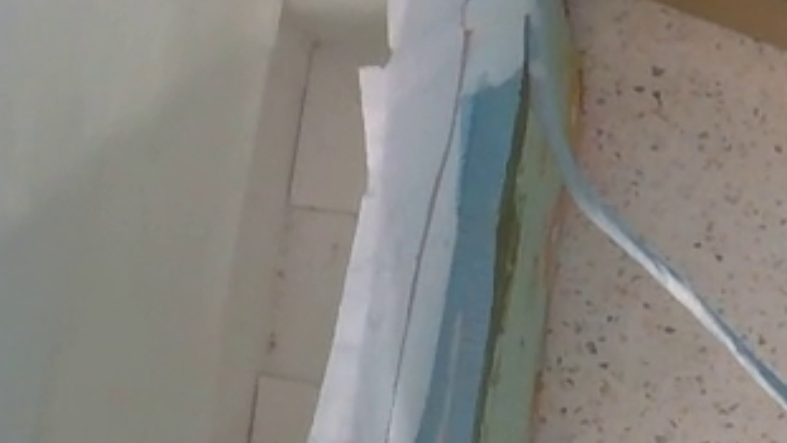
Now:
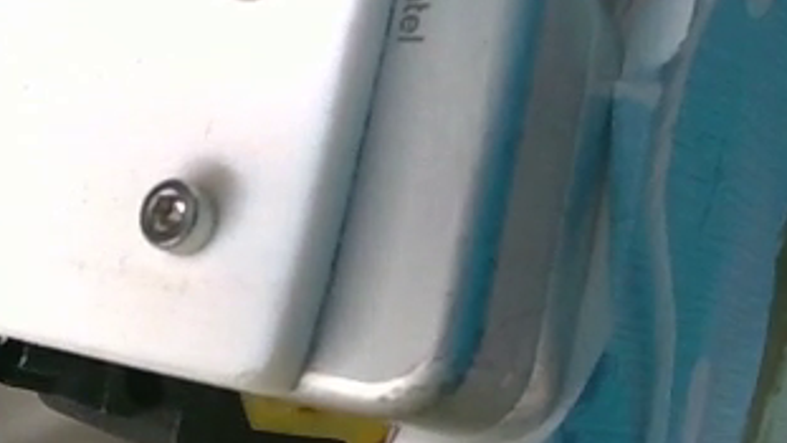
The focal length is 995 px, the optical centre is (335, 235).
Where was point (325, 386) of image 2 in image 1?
moved
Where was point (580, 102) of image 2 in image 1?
moved
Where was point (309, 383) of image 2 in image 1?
moved
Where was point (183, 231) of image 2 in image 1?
out of view
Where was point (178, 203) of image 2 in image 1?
out of view
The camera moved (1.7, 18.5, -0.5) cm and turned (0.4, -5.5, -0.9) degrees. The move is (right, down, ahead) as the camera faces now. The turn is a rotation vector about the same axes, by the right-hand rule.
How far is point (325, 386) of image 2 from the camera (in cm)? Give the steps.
Match in image 1: it moved, so can't triangulate
Depth by eye ≈ 7.0 cm
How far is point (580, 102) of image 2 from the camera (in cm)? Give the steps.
Match in image 1: it moved, so can't triangulate
Depth by eye ≈ 7.6 cm
